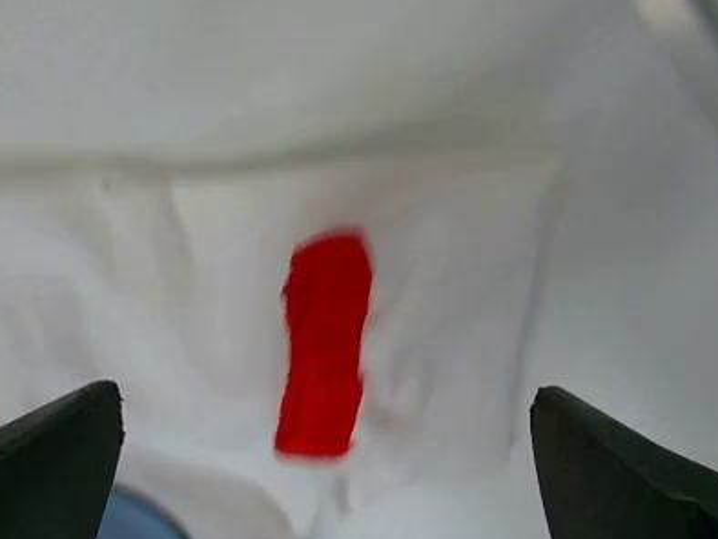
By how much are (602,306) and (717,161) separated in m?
0.071

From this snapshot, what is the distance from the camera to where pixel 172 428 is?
29.1 cm

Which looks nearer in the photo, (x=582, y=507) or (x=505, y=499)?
(x=582, y=507)

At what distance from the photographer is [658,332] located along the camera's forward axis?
0.290 m

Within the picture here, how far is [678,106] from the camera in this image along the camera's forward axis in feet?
0.920

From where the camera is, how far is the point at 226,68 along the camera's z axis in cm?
27.7

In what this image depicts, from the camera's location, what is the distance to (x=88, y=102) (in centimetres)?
27.8

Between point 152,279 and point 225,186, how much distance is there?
1.87 inches

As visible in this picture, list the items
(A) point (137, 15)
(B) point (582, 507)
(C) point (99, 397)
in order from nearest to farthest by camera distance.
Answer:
(B) point (582, 507), (C) point (99, 397), (A) point (137, 15)

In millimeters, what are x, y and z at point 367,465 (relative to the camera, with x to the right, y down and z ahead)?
(3, 82, 295)

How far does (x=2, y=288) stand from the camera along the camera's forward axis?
11.23 inches

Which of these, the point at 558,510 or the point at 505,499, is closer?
the point at 558,510

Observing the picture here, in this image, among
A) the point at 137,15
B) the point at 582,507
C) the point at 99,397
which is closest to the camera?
the point at 582,507

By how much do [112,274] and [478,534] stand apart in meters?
0.187

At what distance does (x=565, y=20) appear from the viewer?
275mm

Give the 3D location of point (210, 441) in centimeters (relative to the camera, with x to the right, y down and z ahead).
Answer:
(-6.2, 7.1, 29.2)

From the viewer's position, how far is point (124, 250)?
284 millimetres

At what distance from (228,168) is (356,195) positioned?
0.051 meters

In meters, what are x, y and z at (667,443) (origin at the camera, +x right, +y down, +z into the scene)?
(0.129, 0.073, 0.295)

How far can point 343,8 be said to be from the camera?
27.6 centimetres

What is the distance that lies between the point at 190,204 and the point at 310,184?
0.048 m

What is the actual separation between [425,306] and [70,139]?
0.154 meters
